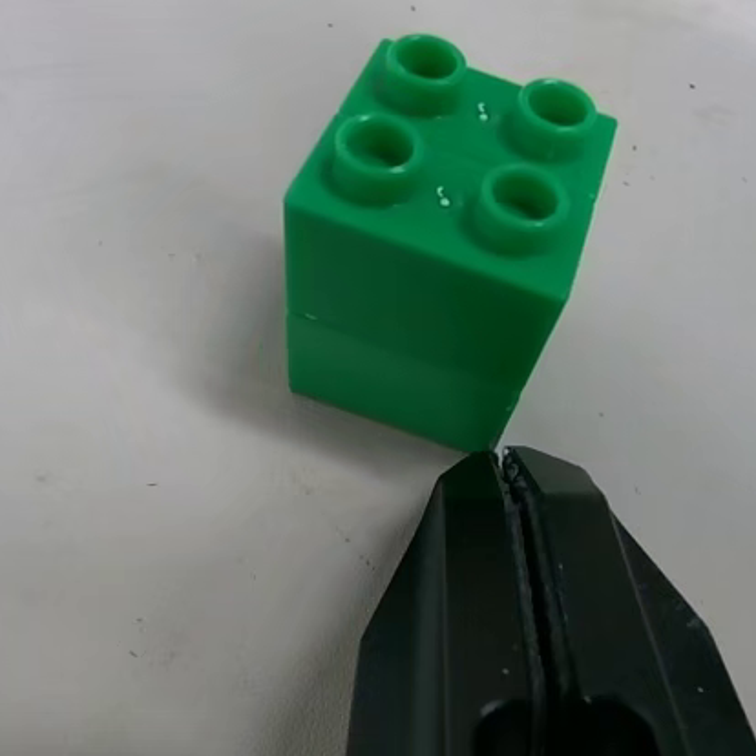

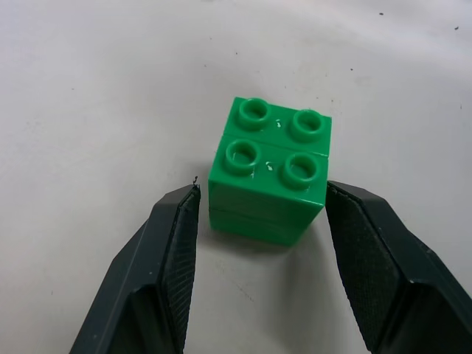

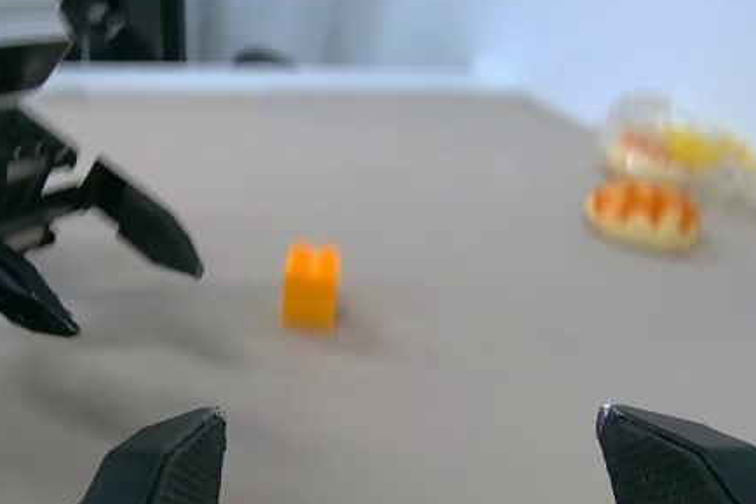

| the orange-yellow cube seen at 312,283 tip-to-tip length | 2 inches. |
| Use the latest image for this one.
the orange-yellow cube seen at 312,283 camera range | 15 inches. |
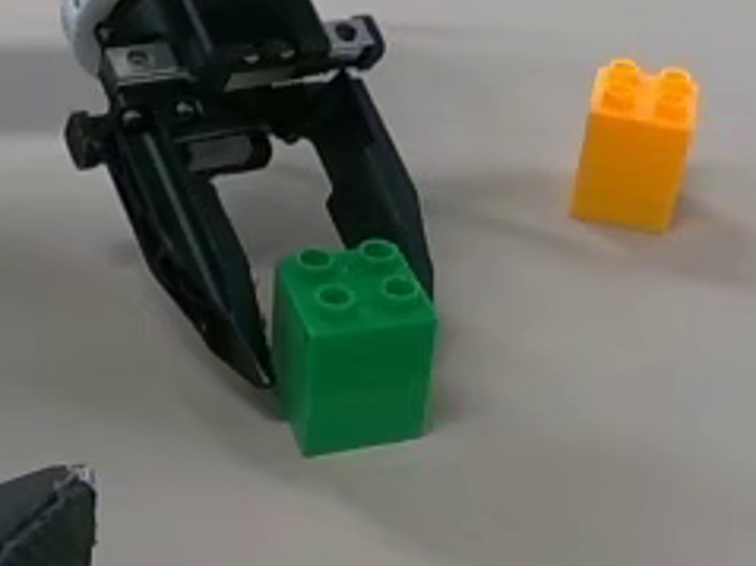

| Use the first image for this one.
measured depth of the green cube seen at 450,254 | 3 inches. |
